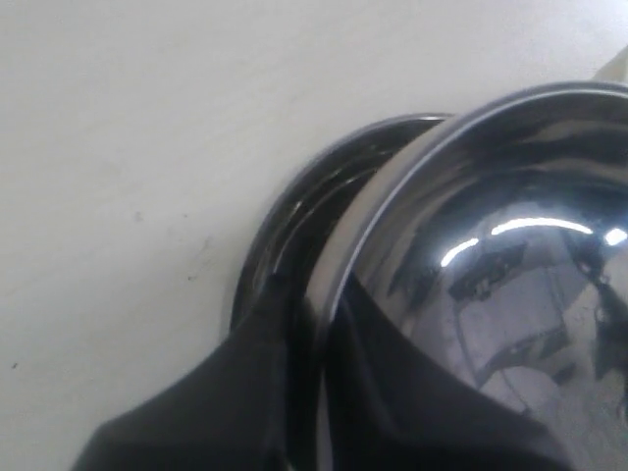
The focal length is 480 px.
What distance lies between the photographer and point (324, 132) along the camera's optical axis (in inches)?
8.49

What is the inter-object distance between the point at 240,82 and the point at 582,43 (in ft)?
0.638

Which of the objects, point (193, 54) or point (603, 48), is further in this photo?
point (603, 48)

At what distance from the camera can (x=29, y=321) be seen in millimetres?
173

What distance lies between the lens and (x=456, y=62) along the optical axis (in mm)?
242

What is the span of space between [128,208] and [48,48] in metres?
0.067

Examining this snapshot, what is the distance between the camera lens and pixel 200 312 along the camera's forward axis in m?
0.192

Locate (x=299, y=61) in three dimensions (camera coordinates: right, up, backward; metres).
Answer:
(-0.005, 0.068, -0.215)

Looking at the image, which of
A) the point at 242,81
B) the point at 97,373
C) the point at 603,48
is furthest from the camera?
the point at 603,48

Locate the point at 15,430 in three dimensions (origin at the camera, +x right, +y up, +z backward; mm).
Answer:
(-103, -75, -169)

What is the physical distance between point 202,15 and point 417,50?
10.2 cm

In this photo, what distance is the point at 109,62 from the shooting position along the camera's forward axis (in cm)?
19.0

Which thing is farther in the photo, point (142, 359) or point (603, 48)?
point (603, 48)

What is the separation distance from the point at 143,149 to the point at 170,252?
1.65 inches

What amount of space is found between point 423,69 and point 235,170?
106mm

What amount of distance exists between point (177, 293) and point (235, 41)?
108mm

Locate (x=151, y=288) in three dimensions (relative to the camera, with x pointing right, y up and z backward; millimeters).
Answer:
(-62, -29, -187)

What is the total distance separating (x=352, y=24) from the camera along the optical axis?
22.6cm

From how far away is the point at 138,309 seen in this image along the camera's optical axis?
0.185 m

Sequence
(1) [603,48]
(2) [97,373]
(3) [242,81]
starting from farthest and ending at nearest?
(1) [603,48] → (3) [242,81] → (2) [97,373]

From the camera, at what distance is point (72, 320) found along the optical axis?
17.7cm

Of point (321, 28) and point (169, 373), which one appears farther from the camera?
point (321, 28)

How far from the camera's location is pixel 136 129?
191mm
